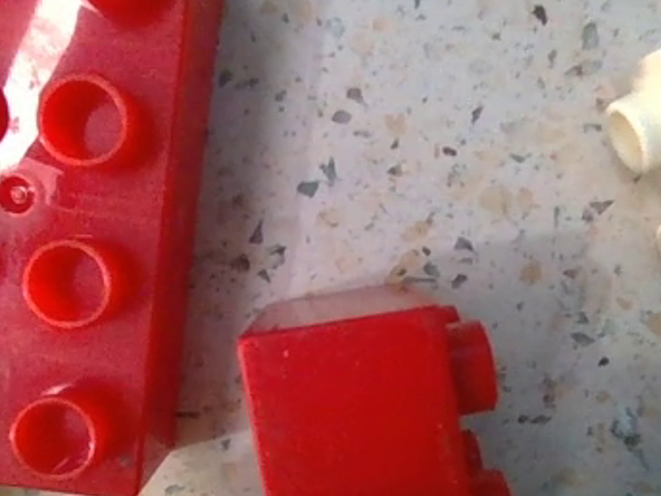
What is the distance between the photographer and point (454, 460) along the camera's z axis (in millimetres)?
69

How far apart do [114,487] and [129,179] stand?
1.31 inches

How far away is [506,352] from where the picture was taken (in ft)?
0.327

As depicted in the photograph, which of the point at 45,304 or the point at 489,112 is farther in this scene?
the point at 489,112

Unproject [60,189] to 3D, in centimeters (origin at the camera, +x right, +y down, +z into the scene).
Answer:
(-2.8, -0.6, 8.1)

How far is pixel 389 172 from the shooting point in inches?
3.91

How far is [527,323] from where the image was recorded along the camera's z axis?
10.0 centimetres

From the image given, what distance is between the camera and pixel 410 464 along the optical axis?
0.228ft

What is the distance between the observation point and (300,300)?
0.097 m

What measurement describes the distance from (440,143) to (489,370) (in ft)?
0.125

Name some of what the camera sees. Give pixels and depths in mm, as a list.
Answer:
- counter [408,58]: 99 mm

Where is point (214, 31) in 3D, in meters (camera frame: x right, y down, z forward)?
(-0.014, -0.026, 0.095)

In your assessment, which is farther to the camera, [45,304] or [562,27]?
[562,27]

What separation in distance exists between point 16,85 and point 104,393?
0.033 meters

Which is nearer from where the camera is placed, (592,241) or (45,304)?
(45,304)

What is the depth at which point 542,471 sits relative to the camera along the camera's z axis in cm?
10.0

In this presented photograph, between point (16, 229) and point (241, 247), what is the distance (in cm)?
2.9

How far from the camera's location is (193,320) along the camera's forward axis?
0.100 metres
